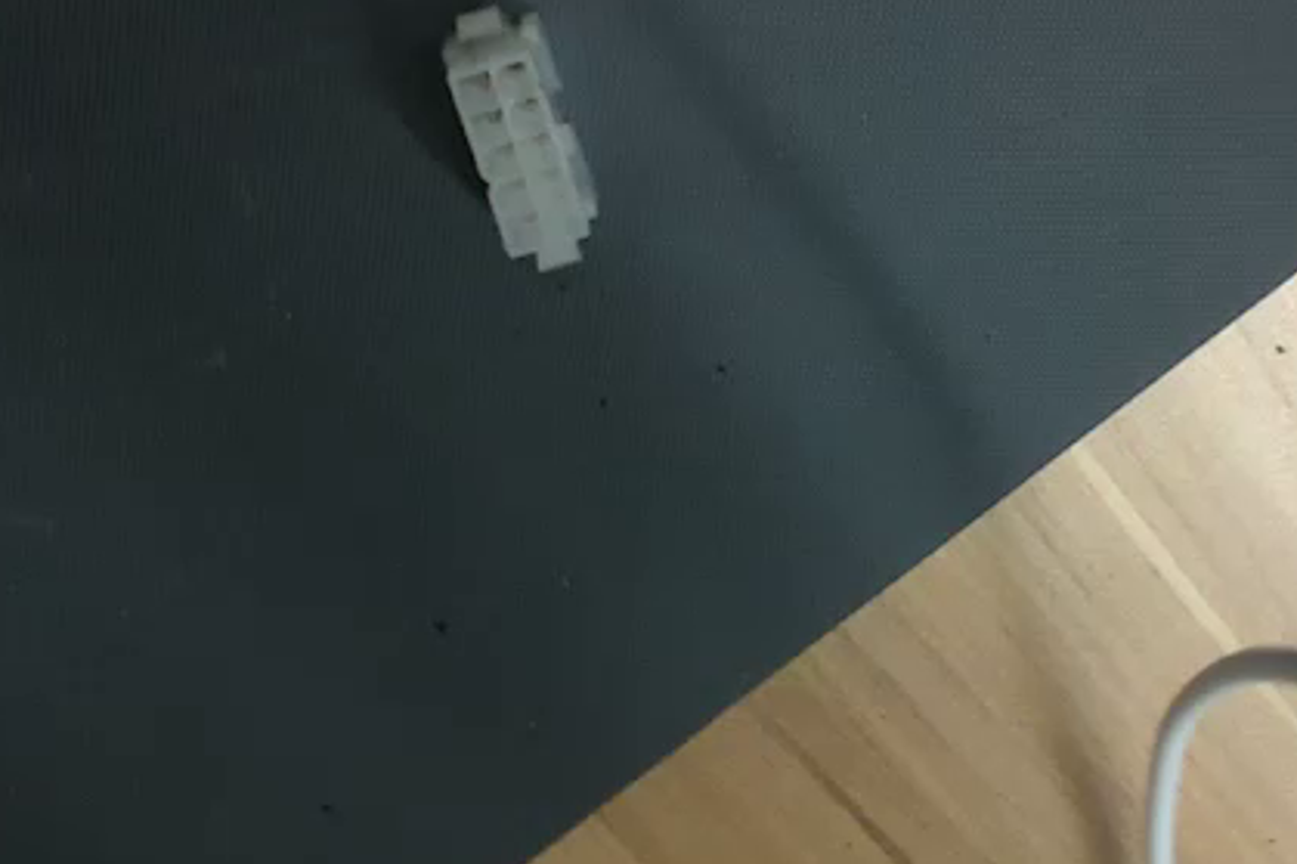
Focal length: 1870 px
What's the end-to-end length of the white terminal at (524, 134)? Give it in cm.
3
